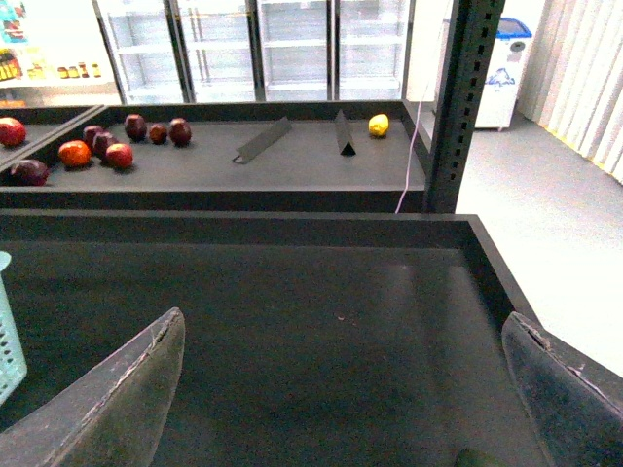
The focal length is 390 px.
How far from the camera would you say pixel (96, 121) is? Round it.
About 1.4 m.
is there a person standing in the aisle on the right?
No, nobody there.
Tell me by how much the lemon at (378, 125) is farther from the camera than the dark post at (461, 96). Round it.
Around 0.7 m deeper.
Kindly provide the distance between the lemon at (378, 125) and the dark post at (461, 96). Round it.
0.7 m or so.
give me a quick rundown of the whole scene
The camera looks over a large, empty black surface, with two gripper fingers coming in from the lower corners. Behind it is a dark shelf with round, fruit-like items on the left, two dark flat pieces in the middle and a small yellow item on the right. Further back are white-framed glass panels, a black perforated post and a pale floor.
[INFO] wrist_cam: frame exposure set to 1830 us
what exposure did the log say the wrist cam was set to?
The log says the exposure was set to 1830 us.
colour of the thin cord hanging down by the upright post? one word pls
Pink
